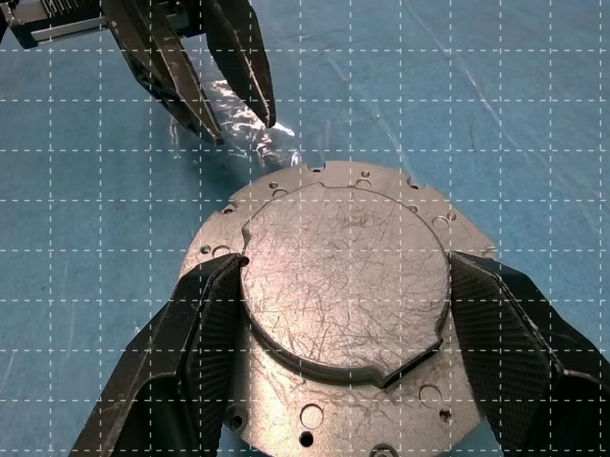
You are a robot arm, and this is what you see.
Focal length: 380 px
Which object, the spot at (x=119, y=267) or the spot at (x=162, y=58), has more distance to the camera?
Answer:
the spot at (x=119, y=267)
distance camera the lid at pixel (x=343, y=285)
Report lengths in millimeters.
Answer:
94 mm
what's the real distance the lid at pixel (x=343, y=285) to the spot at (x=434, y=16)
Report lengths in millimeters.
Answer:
231 mm
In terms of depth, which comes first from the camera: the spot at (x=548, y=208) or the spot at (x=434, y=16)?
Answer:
the spot at (x=548, y=208)
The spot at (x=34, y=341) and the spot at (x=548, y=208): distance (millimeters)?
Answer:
209 mm
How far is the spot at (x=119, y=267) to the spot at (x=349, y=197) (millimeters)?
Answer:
102 mm
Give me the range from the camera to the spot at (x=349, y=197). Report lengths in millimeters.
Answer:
112 mm
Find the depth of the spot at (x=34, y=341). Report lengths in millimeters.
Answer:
140 mm
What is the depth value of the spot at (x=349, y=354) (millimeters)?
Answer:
83 mm
